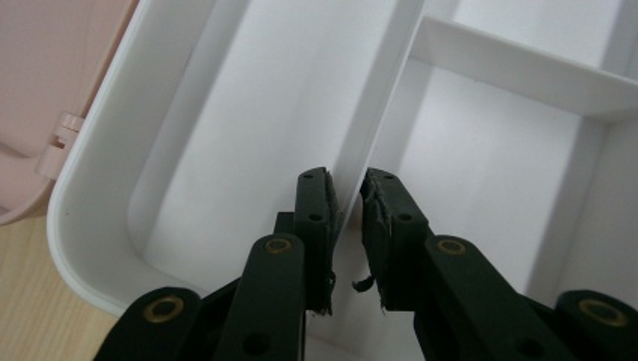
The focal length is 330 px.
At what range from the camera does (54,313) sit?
0.718 feet

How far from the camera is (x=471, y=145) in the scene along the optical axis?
17.0cm

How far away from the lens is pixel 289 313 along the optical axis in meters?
0.053

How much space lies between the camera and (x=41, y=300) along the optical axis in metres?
0.220

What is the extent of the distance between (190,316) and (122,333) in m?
0.010

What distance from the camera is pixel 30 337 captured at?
21.8 cm

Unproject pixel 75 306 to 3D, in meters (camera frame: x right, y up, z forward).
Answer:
(-0.163, -0.086, 0.219)

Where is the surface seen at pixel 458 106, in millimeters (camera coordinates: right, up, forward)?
(74, 39, 171)

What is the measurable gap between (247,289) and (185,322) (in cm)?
1.1

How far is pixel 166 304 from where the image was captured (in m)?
0.059

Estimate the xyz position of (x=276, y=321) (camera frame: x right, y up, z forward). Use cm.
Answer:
(-0.7, -2.3, 5.2)

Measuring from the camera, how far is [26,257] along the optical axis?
0.223 metres

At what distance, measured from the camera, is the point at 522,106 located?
0.171m

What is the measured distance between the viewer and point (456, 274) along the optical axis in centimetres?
6.3

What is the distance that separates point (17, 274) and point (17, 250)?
1.6cm
